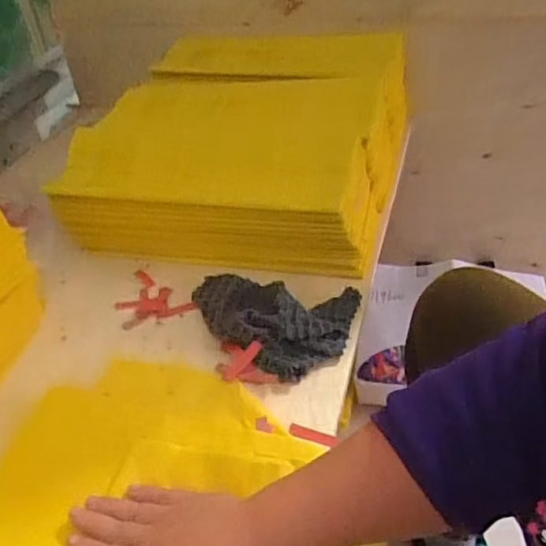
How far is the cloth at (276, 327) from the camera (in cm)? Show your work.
Endpoints: (191, 298), (355, 316)
Real size ≈ 17.3 cm
Apparent size = √((355 - 191)² + (316 - 298)²) = 165 px
Focal length ≈ 560 px
Depth = focal length · real size / apparent size = 560 · 17.3 / 165 = 58.7 cm
